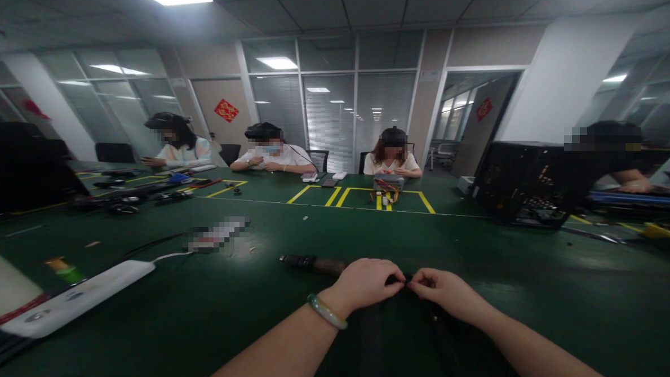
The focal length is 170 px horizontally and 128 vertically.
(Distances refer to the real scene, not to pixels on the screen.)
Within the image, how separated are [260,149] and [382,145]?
83.2 cm

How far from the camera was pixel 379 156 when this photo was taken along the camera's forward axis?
1268mm

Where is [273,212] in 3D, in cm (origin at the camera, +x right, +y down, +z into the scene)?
(-23.6, 11.9, 70.6)

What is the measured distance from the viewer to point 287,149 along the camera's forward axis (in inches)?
52.70

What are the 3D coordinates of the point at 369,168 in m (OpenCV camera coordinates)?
(0.281, -0.217, 1.396)

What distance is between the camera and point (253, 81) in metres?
2.874

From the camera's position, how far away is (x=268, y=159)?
4.302ft

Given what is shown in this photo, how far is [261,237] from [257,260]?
12.3 centimetres

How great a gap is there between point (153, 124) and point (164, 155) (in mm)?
541

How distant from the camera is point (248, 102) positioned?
319.0cm

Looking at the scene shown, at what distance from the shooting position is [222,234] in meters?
0.541

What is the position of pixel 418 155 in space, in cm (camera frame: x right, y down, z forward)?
(130.9, -69.7, 259.3)

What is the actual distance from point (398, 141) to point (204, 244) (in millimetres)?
1177

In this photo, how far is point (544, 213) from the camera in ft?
1.759

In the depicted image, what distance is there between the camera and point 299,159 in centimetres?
130.9

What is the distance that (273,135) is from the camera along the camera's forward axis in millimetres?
1252

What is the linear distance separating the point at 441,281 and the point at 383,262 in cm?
10.5
